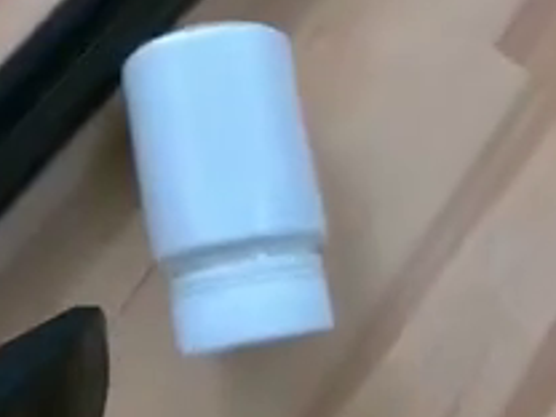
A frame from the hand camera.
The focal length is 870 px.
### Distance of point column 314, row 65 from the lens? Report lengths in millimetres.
233mm

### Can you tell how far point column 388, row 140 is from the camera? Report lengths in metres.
0.231m

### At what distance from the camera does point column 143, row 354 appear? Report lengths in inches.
8.4in

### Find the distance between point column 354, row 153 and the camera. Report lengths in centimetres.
22.9cm

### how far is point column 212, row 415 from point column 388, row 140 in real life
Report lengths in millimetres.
85mm

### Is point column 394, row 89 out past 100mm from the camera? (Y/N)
Y

